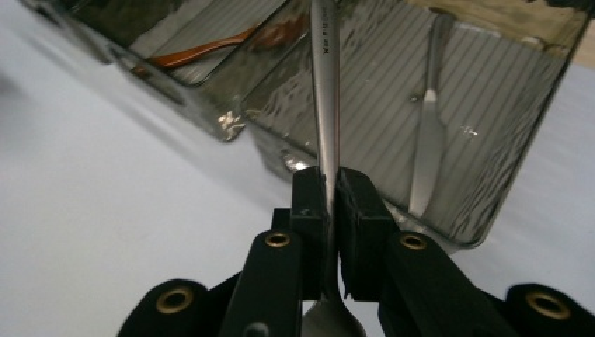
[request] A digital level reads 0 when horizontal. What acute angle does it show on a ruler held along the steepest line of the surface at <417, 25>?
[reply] 0 deg
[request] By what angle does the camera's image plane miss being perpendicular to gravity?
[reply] 26 deg
